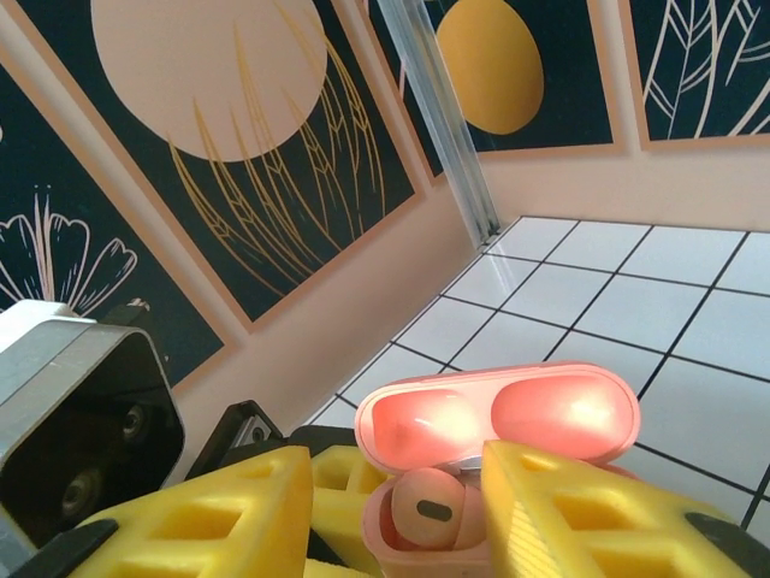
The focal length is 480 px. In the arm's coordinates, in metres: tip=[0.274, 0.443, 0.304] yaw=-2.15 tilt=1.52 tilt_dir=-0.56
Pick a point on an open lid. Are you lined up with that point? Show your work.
Open lid: pixel (499, 416)
Going straight down, the gripper lands at: (422, 512)
Gap right in the image ≈ 0.021 m
Gap up in the image ≈ 0.011 m
Image right, in the arm's axes = (cos(yaw), sin(yaw)) = (cos(-2.15), sin(-2.15)) = (-0.547, -0.837)
Image up, in the arm's axes = (-sin(yaw), cos(yaw)) = (0.837, -0.547)
Move = gap right × image right + gap up × image up = 0.021 × (-0.547, -0.837) + 0.011 × (0.837, -0.547) = (-0.002, -0.024) m
Target = tip + move = (0.274, 0.443) + (-0.002, -0.024) = (0.272, 0.419) m
Distance to move = √((-0.002)² + (-0.024)²) = 0.024 m
Lined up (within 0.02 m)? 0.024 ≥ 0.02, so no
